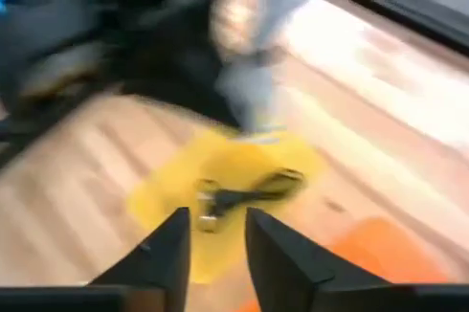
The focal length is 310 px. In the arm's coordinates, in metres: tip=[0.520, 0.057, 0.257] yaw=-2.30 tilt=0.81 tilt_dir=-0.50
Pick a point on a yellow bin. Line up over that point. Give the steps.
Yellow bin: at (215, 188)
Spot straight below the gripper: (257, 285)
Offset right in the picture ≈ -0.044 m
Offset up in the picture ≈ 0.119 m
Picture right, in the arm's axes = (cos(yaw), sin(yaw)) = (cos(-2.30), sin(-2.30)) = (-0.666, -0.746)
Picture up, in the arm's axes = (-sin(yaw), cos(yaw)) = (0.746, -0.666)
Move = offset right × picture right + offset up × picture up = -0.044 × (-0.666, -0.746) + 0.119 × (0.746, -0.666) = (0.118, -0.046) m
New position = tip + move = (0.520, 0.057) + (0.118, -0.046) = (0.638, 0.011) m
Distance to move = √(0.118² + (-0.046)²) = 0.127 m
Lined up before moving (within 0.02 m)? 0.127 ≥ 0.02, so no
